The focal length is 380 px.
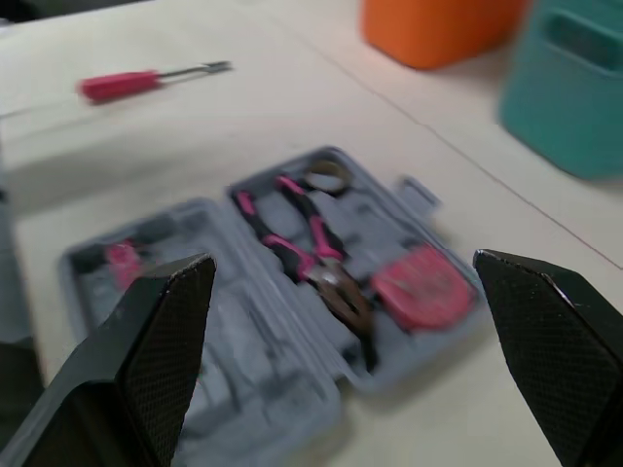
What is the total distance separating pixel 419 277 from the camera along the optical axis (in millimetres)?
263

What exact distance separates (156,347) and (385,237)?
247 mm

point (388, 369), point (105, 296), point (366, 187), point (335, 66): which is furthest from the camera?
point (335, 66)

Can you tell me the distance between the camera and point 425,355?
0.23 meters

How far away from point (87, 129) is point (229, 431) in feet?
1.18

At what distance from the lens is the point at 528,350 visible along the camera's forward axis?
7.8 cm

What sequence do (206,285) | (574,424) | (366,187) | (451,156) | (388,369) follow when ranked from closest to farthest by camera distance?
(574,424)
(206,285)
(388,369)
(366,187)
(451,156)

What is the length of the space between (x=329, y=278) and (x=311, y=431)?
0.325ft

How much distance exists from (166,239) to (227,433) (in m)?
0.15

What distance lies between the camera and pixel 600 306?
65 millimetres

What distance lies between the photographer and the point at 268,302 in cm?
25.6

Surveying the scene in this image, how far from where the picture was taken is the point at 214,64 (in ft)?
1.63

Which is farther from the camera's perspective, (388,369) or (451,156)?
(451,156)

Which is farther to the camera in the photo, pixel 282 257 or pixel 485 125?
pixel 485 125

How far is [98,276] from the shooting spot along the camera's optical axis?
0.900ft

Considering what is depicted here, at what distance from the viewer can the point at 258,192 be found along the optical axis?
330 mm

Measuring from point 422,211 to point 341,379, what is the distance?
0.15 m

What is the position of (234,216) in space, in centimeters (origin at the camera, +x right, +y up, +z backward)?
(-6.3, 1.4, -30.4)

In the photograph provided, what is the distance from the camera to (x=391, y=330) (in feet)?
0.81

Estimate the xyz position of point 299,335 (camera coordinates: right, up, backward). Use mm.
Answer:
(-9, -63, -239)

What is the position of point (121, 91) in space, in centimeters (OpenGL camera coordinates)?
(-22.0, 16.3, -43.3)

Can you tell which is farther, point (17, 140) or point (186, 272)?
point (17, 140)

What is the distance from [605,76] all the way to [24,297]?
1.574ft
